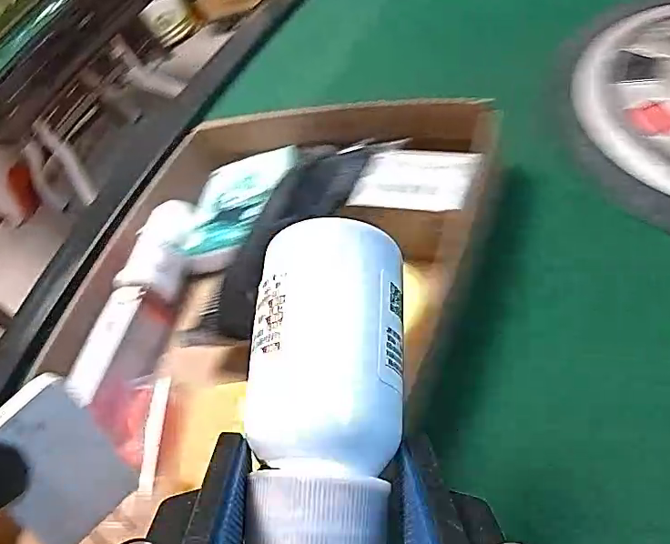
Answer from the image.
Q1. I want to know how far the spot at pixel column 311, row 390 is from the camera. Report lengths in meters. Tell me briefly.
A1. Somewhere near 0.110 metres.

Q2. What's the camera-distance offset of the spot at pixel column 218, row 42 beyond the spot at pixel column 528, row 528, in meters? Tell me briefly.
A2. The spot at pixel column 218, row 42 is farther by 2.439 metres.

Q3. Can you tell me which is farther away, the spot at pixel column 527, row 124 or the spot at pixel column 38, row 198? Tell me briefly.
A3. Probably the spot at pixel column 38, row 198.

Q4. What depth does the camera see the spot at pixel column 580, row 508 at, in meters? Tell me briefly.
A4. Depth: 0.161 metres.

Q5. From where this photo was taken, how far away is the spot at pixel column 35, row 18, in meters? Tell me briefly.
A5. The depth is 1.745 metres.

